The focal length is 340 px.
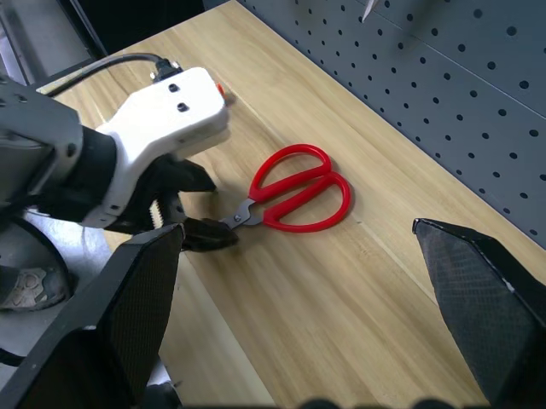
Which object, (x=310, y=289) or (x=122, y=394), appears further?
(x=310, y=289)

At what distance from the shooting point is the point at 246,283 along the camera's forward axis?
269mm

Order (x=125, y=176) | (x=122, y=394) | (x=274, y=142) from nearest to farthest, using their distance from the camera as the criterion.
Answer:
1. (x=122, y=394)
2. (x=125, y=176)
3. (x=274, y=142)

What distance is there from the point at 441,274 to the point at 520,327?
29 millimetres

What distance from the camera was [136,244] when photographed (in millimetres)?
83

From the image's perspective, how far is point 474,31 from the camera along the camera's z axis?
21.8 cm

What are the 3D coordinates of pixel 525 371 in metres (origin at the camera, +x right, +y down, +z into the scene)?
(0.046, 0.030, 0.061)

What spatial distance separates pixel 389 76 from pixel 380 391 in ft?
0.847

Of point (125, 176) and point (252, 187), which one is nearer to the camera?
point (125, 176)

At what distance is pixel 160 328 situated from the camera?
3.27 inches

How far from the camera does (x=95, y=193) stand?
0.610ft

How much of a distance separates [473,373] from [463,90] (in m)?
0.236

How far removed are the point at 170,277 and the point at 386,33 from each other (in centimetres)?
27.8

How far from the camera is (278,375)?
0.774 feet

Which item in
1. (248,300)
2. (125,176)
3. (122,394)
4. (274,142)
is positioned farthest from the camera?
(274,142)

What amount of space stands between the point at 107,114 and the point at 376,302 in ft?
1.112

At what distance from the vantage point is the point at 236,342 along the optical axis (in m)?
0.248

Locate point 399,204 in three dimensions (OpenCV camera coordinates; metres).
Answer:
(0.114, -0.001, 0.295)

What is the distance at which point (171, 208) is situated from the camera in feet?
0.737

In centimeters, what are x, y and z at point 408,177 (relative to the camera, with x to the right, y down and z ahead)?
(12.7, -2.5, 30.8)

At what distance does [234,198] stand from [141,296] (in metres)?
0.236

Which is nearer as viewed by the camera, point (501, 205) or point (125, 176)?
point (125, 176)

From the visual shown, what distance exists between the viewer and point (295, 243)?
283 millimetres
